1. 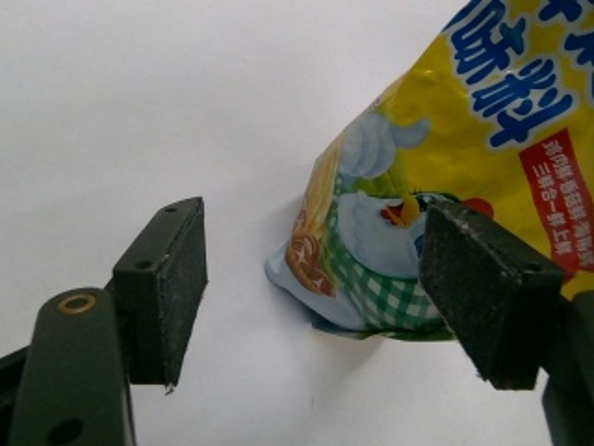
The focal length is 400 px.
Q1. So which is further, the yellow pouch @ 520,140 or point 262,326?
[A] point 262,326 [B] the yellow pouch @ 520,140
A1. A

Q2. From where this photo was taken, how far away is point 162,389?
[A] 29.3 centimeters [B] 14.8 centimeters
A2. B

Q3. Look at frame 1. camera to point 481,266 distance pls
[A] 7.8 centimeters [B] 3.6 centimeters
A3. A

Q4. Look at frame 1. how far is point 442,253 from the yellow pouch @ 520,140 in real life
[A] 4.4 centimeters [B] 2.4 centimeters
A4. A

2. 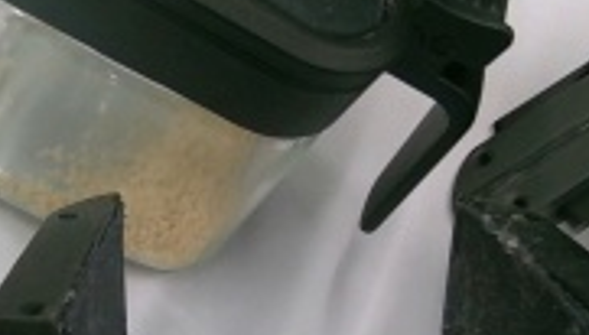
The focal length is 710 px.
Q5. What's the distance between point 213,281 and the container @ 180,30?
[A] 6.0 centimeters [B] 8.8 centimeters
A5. B

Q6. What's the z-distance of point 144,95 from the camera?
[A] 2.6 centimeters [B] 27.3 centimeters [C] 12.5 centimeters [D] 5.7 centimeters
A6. C

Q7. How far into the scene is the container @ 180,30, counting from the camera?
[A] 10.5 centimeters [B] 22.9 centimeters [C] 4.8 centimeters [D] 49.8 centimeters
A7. A

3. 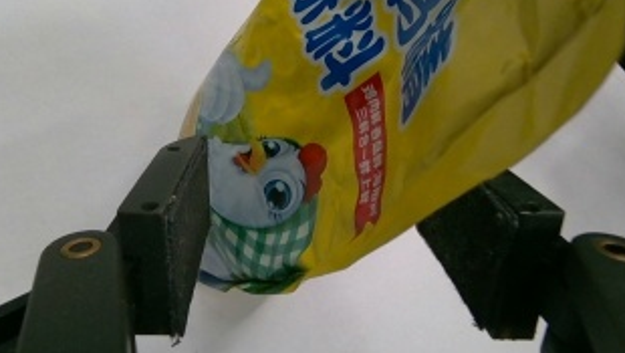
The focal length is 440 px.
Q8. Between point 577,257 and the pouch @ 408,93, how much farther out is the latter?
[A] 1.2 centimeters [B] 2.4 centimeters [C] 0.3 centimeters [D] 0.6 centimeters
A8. B

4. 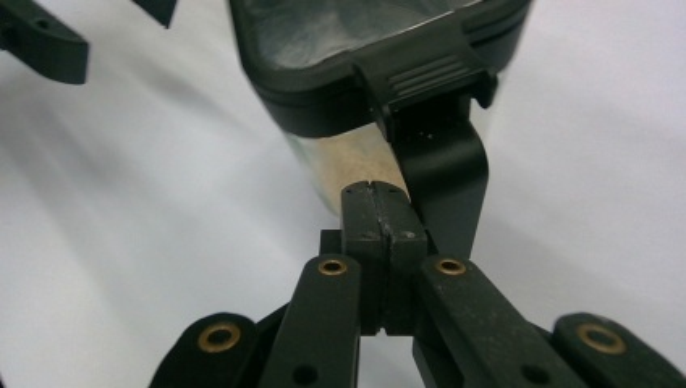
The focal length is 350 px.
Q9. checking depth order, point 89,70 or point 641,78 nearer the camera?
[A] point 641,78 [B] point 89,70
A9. A

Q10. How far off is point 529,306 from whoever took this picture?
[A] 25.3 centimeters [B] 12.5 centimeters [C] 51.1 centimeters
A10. B

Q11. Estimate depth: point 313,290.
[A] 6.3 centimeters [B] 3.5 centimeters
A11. A

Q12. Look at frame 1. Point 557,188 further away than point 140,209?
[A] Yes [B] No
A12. B

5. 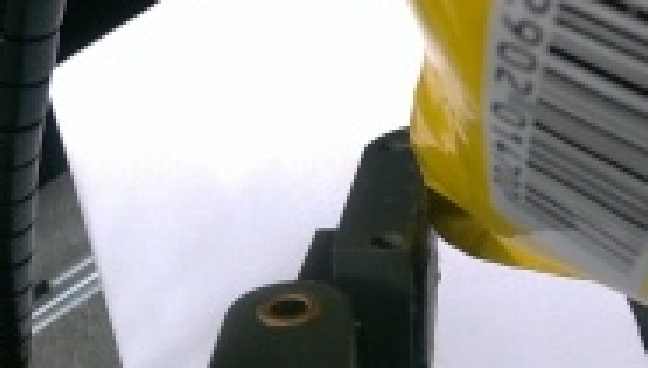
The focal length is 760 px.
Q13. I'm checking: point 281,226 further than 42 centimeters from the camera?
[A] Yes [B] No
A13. B

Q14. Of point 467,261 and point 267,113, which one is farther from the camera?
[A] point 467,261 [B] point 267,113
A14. B

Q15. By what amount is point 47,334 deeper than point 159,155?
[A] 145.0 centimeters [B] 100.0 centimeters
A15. B

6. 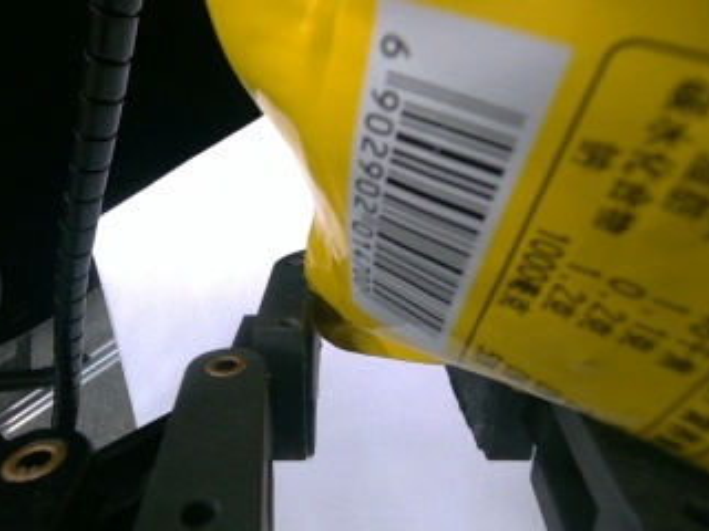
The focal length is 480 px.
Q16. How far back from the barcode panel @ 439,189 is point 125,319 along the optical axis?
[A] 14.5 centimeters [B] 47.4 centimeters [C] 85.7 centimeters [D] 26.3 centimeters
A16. D

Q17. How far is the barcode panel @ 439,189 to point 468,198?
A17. 0.3 centimeters

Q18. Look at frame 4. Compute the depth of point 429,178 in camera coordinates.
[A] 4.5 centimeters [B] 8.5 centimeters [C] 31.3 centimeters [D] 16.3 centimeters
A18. B

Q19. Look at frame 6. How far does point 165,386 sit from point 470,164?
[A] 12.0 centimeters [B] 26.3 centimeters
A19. B

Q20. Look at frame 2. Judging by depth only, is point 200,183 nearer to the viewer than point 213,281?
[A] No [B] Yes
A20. B

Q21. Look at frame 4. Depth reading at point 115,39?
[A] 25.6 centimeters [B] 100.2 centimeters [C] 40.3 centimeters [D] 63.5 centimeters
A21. A

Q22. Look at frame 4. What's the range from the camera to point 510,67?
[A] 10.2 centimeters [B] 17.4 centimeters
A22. B

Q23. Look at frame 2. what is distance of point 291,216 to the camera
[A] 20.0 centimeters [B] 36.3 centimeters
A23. A

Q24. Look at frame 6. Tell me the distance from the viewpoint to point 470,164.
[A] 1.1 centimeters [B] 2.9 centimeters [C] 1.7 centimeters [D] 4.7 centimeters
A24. D

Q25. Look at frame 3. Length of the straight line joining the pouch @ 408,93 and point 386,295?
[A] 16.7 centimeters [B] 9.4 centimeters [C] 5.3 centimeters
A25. A

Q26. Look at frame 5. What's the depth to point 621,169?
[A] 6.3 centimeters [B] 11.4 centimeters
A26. A

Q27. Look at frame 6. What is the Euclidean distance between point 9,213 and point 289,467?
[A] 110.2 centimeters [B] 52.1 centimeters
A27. A

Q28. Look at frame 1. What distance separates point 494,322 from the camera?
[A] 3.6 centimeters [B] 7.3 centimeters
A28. B

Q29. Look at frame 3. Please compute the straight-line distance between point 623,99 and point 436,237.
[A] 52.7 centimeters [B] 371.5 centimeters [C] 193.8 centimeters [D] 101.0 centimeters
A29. A

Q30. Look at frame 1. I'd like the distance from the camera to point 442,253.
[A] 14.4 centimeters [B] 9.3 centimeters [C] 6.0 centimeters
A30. B

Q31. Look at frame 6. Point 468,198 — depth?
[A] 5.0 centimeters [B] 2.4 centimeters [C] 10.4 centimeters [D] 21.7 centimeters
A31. A

